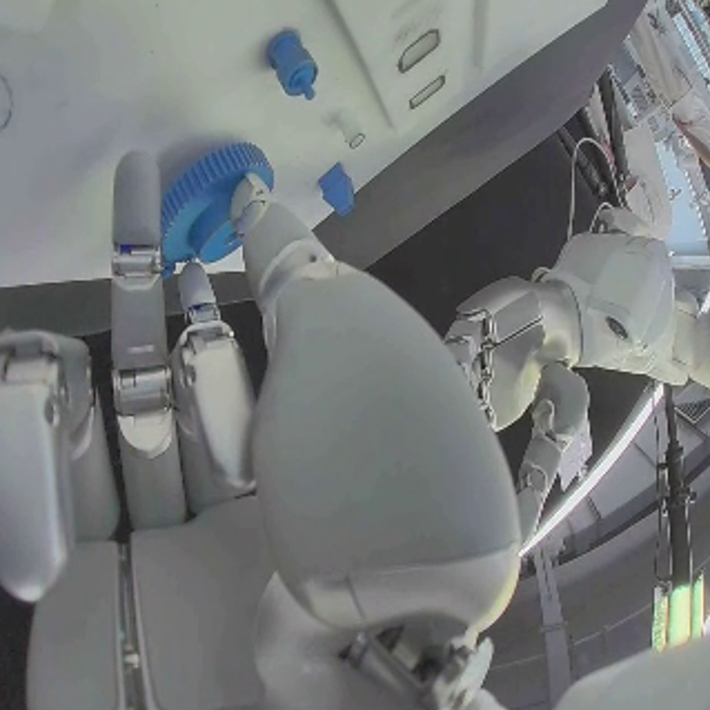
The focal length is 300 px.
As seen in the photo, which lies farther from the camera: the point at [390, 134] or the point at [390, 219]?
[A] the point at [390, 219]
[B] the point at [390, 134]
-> [A]
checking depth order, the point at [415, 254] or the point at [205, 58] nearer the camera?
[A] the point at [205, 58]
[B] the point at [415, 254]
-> [A]
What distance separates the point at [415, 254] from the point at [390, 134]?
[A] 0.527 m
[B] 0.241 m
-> [A]
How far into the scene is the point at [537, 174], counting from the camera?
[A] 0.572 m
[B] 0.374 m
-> [A]
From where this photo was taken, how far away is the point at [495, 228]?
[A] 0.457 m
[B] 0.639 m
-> [B]
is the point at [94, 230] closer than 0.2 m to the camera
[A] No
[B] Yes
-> [B]
